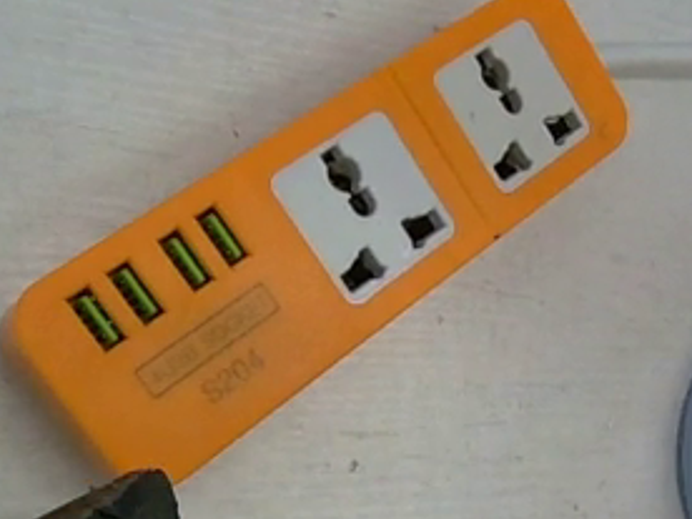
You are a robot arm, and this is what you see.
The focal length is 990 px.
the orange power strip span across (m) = 0.047
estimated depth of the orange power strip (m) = 0.218
